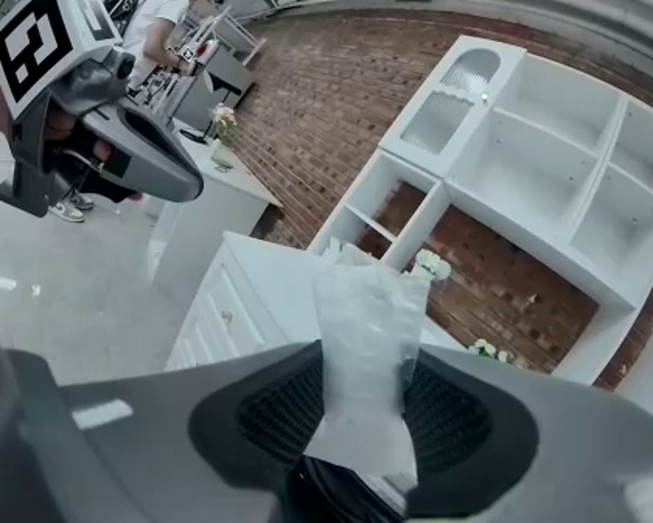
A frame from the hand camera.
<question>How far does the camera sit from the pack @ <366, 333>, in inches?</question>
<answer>3.9 inches.</answer>
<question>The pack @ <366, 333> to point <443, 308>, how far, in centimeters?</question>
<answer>92.8 centimeters.</answer>
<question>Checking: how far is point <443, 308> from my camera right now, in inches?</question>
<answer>34.9 inches.</answer>
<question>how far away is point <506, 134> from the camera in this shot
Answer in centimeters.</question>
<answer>61.1 centimeters.</answer>
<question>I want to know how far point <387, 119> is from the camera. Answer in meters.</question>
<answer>1.118 meters.</answer>
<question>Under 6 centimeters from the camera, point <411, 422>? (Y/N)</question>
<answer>N.</answer>
